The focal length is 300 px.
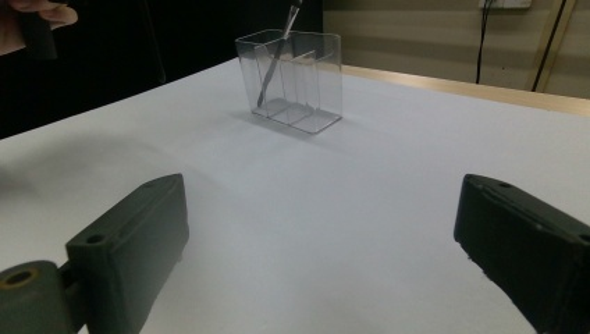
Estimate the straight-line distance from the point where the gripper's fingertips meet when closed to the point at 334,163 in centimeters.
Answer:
19.5

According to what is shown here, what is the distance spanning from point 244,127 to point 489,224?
1.142ft

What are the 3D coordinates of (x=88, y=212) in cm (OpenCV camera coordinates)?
(-19.9, 4.4, 28.9)

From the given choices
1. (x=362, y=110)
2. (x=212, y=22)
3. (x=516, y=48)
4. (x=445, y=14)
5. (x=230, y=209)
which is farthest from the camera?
(x=445, y=14)

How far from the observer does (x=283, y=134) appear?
36.9cm

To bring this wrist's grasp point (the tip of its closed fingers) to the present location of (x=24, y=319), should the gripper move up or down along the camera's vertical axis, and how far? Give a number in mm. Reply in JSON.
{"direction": "down", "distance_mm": 16}

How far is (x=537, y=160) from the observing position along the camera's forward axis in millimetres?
269

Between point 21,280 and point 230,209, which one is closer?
point 21,280

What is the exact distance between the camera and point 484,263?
3.15 inches

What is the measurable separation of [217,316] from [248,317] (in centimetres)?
2.0

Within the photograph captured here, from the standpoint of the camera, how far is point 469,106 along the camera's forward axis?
1.214 feet

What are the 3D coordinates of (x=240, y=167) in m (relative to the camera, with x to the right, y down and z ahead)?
(-0.058, 0.001, 0.319)

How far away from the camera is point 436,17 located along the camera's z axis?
4.371ft

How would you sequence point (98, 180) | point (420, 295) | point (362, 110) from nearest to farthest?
point (420, 295) → point (98, 180) → point (362, 110)

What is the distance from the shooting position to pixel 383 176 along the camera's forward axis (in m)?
0.280

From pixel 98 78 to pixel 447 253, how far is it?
0.889 metres

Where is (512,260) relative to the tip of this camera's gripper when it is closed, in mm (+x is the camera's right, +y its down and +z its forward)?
(43, 16, -41)

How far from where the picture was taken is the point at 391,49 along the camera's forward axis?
152.5 cm

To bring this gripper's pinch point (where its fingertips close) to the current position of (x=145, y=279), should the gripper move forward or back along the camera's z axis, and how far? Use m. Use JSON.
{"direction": "back", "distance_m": 0.045}

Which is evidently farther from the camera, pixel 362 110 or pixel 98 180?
pixel 362 110

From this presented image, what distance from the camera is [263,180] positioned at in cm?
29.7

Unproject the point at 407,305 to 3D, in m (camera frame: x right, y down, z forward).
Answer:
(0.066, 0.082, 0.177)

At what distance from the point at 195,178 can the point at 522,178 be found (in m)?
0.301

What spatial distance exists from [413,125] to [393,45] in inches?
52.64

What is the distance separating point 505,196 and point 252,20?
1.123 metres

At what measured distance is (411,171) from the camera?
278 mm

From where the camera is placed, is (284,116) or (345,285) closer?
(345,285)
